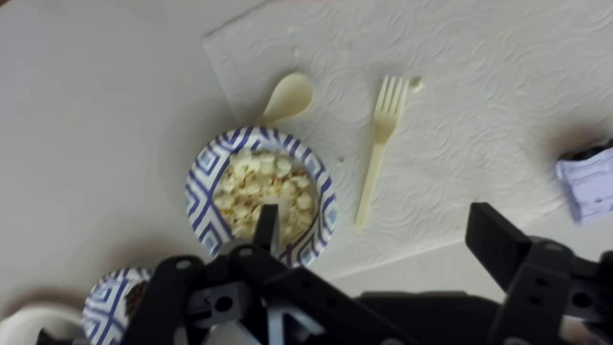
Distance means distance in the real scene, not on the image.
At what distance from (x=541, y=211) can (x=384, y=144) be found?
0.502 feet

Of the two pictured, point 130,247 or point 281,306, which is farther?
point 130,247

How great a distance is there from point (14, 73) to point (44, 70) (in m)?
0.04

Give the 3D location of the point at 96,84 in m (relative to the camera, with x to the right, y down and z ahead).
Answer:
(-0.228, -0.098, 0.379)

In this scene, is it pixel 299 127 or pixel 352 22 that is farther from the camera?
pixel 299 127

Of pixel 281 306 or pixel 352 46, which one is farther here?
pixel 352 46

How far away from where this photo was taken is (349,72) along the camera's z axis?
0.33 m

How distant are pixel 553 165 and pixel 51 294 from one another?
0.59m

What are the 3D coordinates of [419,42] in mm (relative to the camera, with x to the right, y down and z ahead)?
(98, -117, 310)

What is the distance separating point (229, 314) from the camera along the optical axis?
0.377 ft

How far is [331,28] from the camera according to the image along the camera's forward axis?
1.056ft

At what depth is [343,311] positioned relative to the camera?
8.2 cm

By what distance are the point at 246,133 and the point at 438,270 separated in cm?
23.0

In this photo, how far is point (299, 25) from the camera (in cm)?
32.7

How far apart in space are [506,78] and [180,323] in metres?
0.32

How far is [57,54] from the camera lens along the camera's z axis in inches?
15.00

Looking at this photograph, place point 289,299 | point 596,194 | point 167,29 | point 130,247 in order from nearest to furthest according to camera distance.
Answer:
1. point 289,299
2. point 596,194
3. point 167,29
4. point 130,247

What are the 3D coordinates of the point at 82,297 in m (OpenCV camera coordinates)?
(-0.289, 0.157, 0.448)

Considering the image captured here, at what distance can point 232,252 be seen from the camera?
115 millimetres

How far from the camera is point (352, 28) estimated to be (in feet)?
1.04

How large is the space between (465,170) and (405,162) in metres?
0.05

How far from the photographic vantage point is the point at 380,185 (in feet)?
1.12

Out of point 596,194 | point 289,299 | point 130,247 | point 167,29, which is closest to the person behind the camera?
point 289,299
